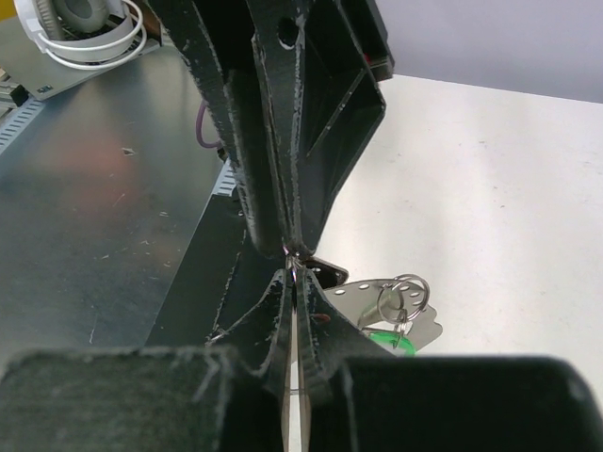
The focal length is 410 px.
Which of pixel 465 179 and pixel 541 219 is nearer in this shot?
pixel 541 219

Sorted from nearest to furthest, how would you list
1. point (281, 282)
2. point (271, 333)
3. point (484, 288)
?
point (271, 333) < point (281, 282) < point (484, 288)

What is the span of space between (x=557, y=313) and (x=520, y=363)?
521 mm

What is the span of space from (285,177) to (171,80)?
0.649 metres

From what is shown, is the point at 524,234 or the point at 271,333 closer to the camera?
the point at 271,333

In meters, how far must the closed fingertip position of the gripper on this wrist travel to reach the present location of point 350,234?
0.383

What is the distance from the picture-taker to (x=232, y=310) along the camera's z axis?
0.455 m

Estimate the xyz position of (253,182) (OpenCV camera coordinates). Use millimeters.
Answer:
(-19, -18, 165)

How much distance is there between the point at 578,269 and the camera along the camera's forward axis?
19.74 inches

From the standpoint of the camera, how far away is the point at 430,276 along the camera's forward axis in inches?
19.34

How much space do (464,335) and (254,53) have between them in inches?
15.65

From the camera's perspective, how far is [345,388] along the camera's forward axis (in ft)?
0.107

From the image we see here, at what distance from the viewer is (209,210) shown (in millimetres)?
543

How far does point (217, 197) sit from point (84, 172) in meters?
0.201

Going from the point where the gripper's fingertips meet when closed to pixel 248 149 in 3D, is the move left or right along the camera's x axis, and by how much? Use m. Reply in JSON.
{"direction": "left", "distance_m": 0.019}

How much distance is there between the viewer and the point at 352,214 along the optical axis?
21.53 inches

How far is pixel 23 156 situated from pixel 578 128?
87.8 centimetres

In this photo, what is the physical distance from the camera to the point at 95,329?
0.438 m

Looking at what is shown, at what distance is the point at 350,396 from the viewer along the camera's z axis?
0.031 meters

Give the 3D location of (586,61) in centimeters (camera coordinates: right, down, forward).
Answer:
(50.5, -29.1, 71.9)

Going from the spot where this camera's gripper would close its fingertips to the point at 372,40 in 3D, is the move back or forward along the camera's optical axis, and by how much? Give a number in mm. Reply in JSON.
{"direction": "forward", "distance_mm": 31}

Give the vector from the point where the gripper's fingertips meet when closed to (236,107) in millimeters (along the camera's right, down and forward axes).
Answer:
(-23, -65, 8)

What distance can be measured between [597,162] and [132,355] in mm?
761

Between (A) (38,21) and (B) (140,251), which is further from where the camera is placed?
(A) (38,21)

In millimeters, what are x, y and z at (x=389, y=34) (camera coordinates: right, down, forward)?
(162, -353, 750)

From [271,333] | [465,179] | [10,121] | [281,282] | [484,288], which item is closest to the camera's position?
[271,333]

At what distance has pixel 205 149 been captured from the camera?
615 millimetres
